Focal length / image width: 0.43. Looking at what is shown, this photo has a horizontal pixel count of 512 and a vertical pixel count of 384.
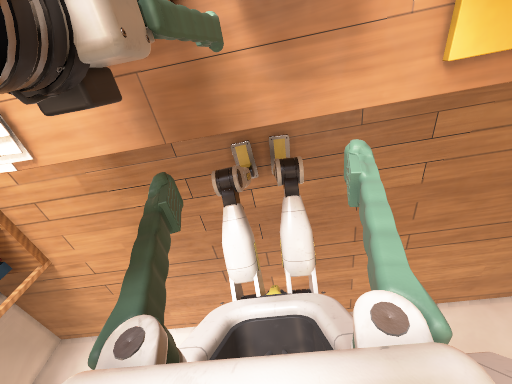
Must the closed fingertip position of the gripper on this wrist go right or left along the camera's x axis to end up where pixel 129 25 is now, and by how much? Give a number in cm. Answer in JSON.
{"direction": "left", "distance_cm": 6.7}

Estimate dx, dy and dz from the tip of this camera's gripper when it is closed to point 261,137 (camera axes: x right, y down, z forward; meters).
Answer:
(0.027, -0.275, 1.046)

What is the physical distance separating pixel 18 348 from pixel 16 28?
314.1cm

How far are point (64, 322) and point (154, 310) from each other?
9.985ft

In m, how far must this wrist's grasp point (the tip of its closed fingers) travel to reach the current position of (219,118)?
0.29

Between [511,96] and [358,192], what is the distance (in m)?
1.58

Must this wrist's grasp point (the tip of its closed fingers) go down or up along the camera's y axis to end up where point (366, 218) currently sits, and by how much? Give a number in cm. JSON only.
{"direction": "down", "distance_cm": 2.5}

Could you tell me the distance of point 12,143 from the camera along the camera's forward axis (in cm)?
44.8

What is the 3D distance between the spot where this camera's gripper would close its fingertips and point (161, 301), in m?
0.11

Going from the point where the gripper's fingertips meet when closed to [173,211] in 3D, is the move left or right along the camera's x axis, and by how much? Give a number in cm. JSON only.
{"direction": "left", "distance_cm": 5.6}

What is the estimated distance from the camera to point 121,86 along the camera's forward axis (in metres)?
0.40

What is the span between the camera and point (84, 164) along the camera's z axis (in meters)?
1.31

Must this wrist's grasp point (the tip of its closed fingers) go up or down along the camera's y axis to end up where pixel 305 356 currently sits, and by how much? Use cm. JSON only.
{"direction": "down", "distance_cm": 5.0}

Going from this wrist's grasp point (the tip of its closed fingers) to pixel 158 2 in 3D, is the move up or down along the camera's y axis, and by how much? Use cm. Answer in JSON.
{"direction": "up", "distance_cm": 10.9}

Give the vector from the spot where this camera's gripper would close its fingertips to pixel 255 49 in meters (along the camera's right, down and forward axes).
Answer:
(-0.003, -0.217, 0.197)

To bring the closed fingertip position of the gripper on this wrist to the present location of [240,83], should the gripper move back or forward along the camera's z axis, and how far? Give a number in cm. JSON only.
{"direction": "forward", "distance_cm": 22.4}

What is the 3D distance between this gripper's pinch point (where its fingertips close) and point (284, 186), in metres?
0.58

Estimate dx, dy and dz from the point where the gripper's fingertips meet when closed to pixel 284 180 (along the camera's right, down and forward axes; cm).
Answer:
(9.1, -2.4, 57.4)

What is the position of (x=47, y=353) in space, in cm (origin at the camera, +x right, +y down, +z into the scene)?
(-203.5, 157.7, 225.7)

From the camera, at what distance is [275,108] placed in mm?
423
